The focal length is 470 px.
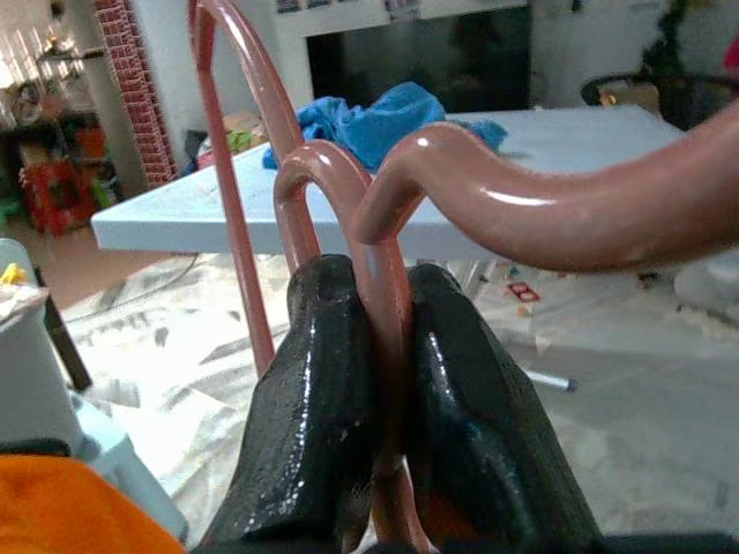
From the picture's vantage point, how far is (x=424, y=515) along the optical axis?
0.066 meters

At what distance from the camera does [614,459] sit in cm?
98.5

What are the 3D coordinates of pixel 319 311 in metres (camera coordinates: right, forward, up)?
(-0.007, 0.069, -0.006)

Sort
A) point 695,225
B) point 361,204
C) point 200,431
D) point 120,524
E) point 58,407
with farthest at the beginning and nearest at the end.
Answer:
point 200,431 → point 58,407 → point 120,524 → point 361,204 → point 695,225

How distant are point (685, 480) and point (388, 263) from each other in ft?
3.745

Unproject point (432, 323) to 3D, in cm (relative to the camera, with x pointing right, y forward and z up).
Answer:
(0.9, 6.9, -0.8)

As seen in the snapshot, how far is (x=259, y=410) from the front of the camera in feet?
0.201

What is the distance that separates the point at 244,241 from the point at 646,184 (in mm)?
150

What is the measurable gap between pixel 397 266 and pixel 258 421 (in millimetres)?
30

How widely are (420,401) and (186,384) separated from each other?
146.5 cm

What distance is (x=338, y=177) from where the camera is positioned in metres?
0.076

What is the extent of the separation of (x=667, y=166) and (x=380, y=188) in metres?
0.034

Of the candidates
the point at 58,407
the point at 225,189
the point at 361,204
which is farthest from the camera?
the point at 58,407

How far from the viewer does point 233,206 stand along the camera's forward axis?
0.568 ft

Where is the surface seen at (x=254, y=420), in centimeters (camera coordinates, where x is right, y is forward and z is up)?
(-1.5, 6.1, -1.9)

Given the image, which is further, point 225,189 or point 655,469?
point 655,469

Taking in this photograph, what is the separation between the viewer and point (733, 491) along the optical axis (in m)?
0.895

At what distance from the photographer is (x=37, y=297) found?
769 millimetres

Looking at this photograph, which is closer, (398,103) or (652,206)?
(652,206)

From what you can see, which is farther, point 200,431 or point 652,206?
point 200,431

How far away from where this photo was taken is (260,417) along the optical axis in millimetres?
60

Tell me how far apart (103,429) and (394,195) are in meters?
1.013

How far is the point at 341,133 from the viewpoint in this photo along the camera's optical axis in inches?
25.21
